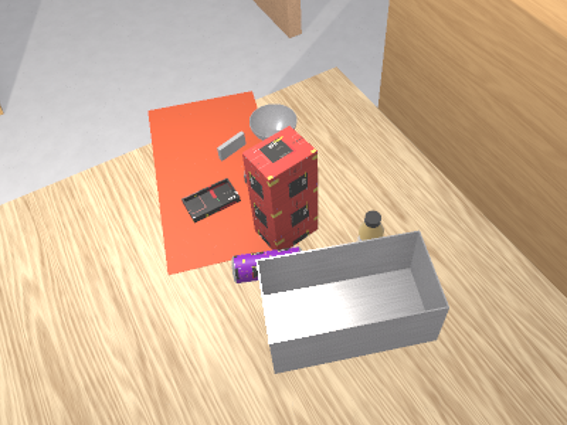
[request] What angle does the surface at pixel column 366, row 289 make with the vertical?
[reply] About 90°
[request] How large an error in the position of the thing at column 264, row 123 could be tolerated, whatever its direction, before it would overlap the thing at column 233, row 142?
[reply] About 1.8 cm
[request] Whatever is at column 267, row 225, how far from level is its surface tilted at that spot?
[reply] About 90°
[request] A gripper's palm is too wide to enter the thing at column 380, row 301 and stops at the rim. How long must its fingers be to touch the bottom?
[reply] About 12.8 cm
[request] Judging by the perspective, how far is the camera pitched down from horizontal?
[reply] About 54°
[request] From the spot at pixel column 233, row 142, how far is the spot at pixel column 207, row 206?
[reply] About 16.4 cm
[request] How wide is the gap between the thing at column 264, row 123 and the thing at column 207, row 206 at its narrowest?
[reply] About 11.8 cm
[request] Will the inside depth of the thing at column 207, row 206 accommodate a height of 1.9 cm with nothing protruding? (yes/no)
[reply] No
